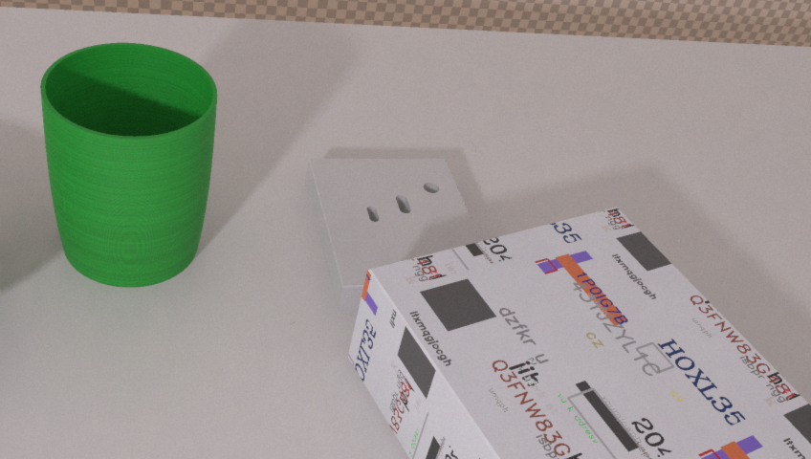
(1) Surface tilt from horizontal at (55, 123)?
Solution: About 90 degrees
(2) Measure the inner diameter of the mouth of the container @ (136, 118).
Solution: About 6.1 cm
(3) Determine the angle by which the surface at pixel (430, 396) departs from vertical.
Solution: About 0 degrees
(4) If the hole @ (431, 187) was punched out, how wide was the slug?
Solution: About 0.8 cm
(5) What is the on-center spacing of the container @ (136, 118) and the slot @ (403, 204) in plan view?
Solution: About 12.2 cm
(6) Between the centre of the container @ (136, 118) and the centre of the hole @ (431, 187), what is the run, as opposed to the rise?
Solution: About 14.0 cm
